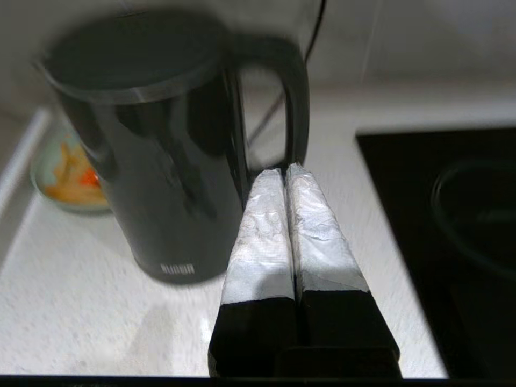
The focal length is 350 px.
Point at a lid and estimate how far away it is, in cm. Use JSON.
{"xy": [137, 57], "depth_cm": 21.6}
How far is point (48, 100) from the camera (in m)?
0.502
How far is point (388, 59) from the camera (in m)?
0.526
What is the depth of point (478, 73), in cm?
56.3
